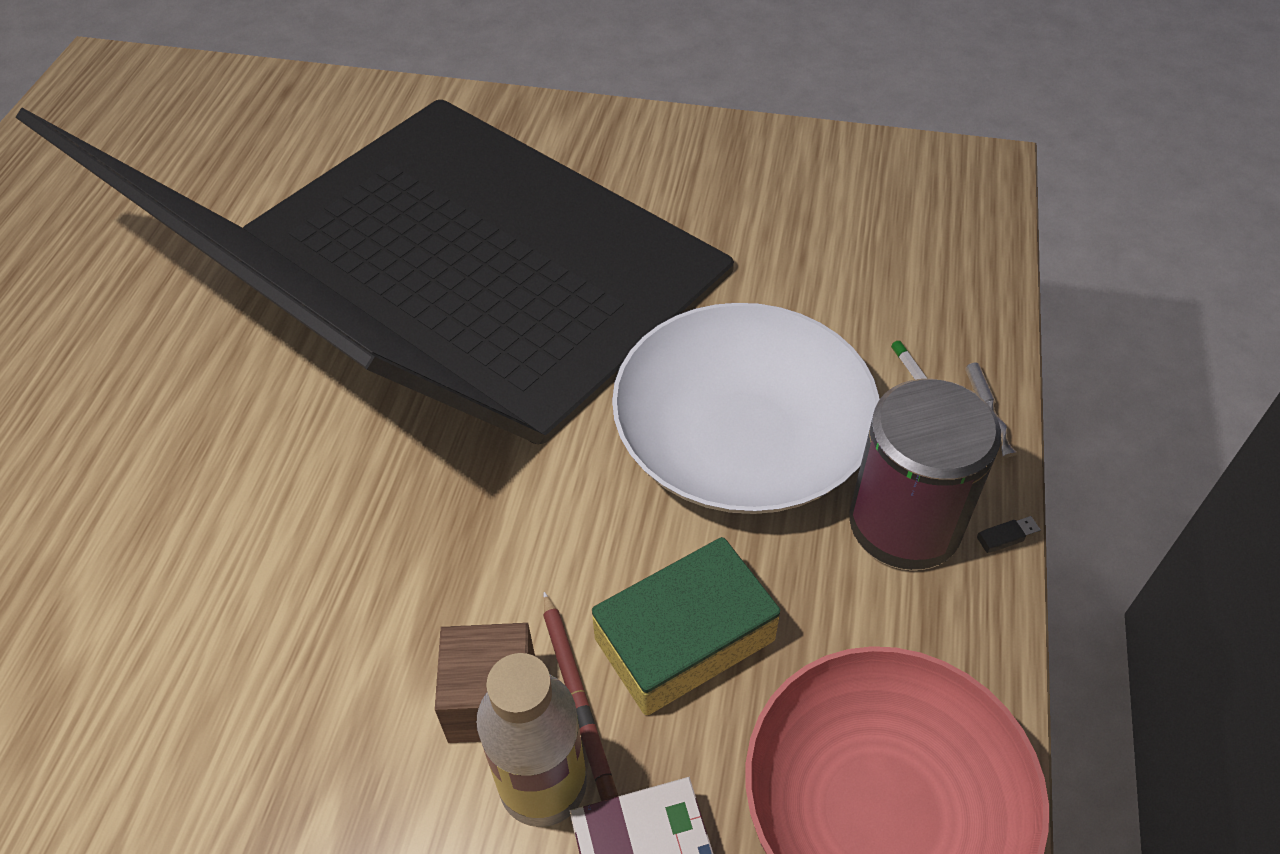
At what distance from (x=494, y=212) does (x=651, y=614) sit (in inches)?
15.95

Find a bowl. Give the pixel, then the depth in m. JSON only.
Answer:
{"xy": [745, 407], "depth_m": 0.783}

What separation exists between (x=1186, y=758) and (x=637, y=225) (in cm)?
90.2

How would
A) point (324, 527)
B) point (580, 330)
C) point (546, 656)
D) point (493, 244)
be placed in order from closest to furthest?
point (546, 656), point (324, 527), point (580, 330), point (493, 244)

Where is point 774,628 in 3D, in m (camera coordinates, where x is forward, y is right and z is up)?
(0.658, 0.081, -0.121)

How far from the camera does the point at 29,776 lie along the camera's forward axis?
631mm

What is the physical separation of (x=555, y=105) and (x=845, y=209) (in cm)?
28.9

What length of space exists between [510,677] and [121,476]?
39.1 centimetres

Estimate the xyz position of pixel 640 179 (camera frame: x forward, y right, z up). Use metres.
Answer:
(0.943, 0.000, 0.213)

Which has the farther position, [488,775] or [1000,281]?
[1000,281]

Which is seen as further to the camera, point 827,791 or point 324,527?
point 324,527

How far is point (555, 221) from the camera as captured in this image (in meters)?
0.894

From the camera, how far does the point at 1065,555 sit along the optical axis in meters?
1.601

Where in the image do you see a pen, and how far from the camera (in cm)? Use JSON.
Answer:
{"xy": [581, 701], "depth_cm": 64.3}

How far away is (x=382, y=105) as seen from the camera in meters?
1.013

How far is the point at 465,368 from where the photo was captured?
79.9 cm

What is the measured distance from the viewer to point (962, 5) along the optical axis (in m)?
2.477

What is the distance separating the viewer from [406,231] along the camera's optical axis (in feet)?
2.919

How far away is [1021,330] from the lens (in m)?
0.829
